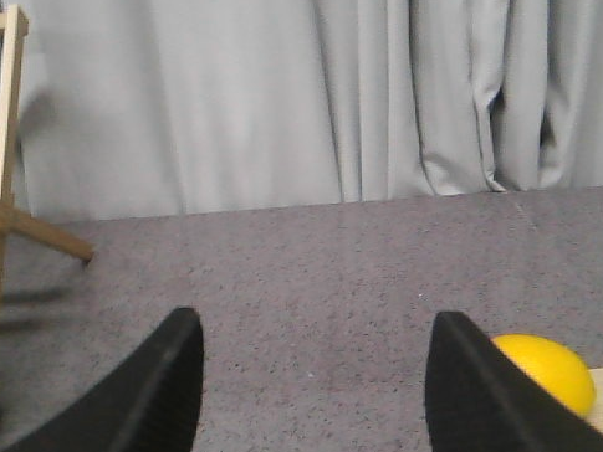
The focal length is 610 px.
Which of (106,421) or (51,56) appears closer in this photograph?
(106,421)

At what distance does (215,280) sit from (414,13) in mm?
358

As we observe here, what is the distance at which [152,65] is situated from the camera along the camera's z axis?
0.678 meters

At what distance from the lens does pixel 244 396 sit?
508 mm

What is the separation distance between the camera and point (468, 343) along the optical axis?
101 mm

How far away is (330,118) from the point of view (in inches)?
28.47

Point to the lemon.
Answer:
[543, 371]

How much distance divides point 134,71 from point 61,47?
7.6 centimetres

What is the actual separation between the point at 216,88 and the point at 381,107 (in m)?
0.191

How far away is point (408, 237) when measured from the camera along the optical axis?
69.3cm

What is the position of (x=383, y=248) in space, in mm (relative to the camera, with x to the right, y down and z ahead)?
(91, 25, 677)

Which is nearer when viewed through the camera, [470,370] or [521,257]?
[470,370]

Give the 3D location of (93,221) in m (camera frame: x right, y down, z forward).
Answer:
(-0.253, -0.006, 0.760)

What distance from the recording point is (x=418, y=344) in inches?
21.48

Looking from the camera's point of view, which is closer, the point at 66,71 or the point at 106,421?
the point at 106,421

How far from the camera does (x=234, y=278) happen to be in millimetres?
644

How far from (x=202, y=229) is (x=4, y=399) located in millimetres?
280

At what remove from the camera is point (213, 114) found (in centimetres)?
71.9
